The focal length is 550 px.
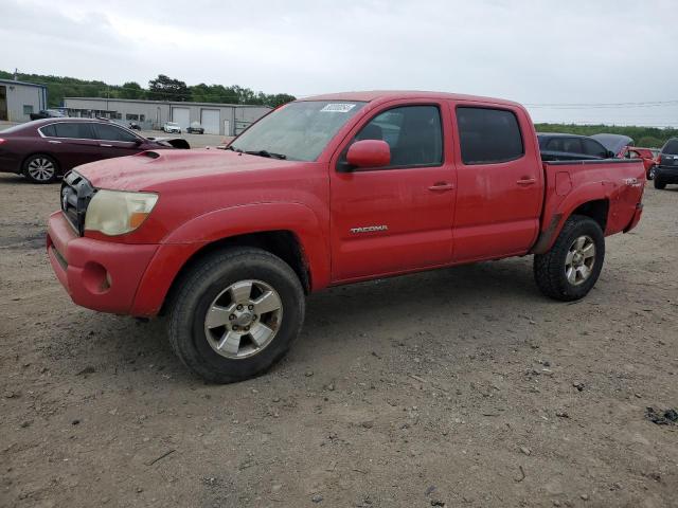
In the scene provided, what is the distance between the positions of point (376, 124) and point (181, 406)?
2204 millimetres

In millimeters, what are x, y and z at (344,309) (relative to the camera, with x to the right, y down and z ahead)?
(50, 474, 4660)

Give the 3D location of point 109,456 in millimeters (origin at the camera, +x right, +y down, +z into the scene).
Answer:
(-1091, 965, 2598)

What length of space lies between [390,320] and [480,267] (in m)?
2.24

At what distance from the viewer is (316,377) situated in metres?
3.45

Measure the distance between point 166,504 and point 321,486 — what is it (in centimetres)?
66

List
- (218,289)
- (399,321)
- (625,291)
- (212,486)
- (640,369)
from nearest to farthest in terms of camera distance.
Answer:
(212,486) < (218,289) < (640,369) < (399,321) < (625,291)

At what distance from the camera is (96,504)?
2.29 metres

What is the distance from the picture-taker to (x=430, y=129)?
159 inches

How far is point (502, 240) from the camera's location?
4426 mm

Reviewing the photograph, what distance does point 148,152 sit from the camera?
3.88 meters

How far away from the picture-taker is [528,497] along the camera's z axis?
2410 millimetres

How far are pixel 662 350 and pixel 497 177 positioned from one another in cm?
178

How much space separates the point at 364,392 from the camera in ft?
10.8

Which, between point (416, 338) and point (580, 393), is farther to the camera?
point (416, 338)

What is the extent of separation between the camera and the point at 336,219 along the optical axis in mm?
3533

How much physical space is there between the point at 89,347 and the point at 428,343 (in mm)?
2370

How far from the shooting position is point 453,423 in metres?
2.96

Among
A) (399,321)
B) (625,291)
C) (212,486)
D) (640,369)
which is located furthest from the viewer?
(625,291)

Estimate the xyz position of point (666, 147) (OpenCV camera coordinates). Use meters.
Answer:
(9.28, -3.01, 15.47)

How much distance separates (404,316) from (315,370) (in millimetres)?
1236

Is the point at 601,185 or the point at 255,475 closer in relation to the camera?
the point at 255,475

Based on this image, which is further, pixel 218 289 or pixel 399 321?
pixel 399 321
